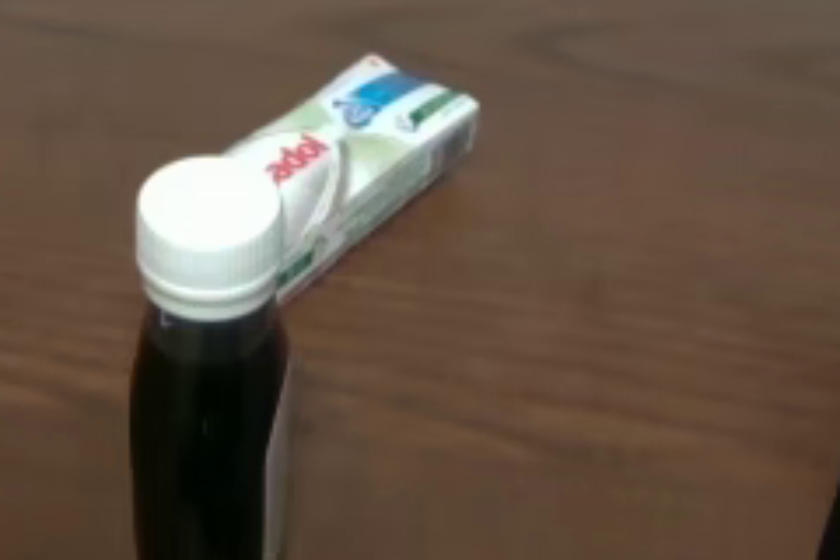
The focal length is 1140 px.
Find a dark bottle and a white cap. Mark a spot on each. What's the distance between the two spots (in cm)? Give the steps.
Dark bottle: at (215, 341), depth: about 23.4 cm
White cap: at (204, 201), depth: about 23.1 cm
Offset in the image plane: about 2.9 cm
Depth offset = 23.4 - 23.1 = 0.3 cm
Total distance = sqrt(offset in the image plane^2 + depth offset^2) = sqrt(2.9^2 + 0.3^2) = 2.9 cm
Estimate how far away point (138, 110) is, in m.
0.469
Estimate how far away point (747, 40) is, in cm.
53.2
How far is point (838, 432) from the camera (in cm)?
32.6
